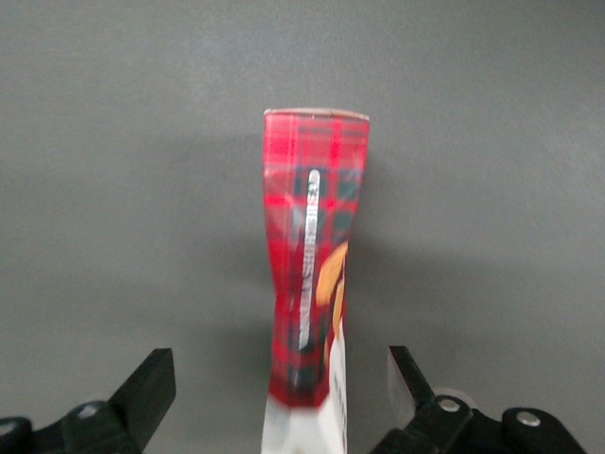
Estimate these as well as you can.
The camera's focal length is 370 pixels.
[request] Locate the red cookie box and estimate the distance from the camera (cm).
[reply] (312, 246), 15cm
